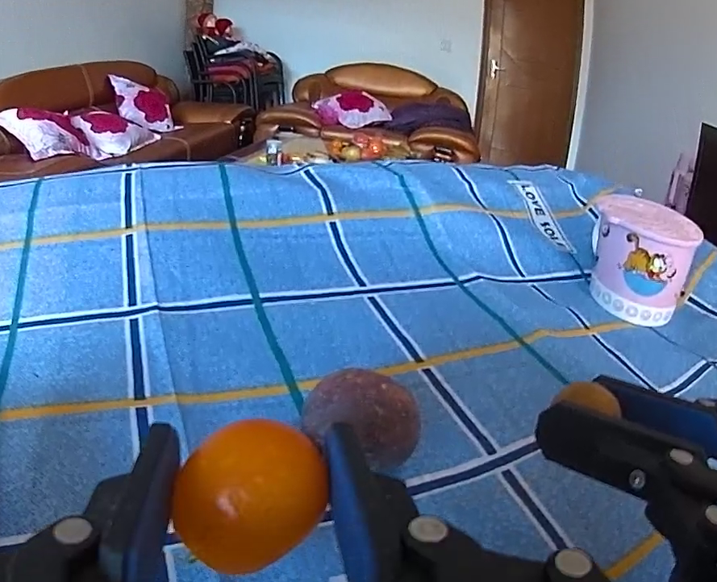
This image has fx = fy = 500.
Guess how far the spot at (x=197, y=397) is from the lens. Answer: Close to 23.0 centimetres.
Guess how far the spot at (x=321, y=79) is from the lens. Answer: Close to 366.5 centimetres.
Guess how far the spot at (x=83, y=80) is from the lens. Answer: Close to 243.3 centimetres.
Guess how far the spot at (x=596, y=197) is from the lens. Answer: Close to 51.5 centimetres.
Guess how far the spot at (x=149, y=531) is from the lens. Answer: Close to 7.7 centimetres.
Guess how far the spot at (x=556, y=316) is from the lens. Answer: Close to 35.1 centimetres.
